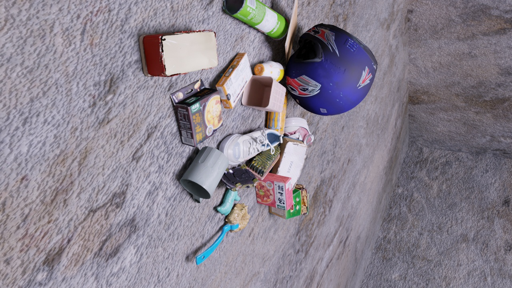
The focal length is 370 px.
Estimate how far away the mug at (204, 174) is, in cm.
90.9
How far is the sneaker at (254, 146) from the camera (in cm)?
105.6
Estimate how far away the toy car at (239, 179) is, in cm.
103.6
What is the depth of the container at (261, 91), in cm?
107.3
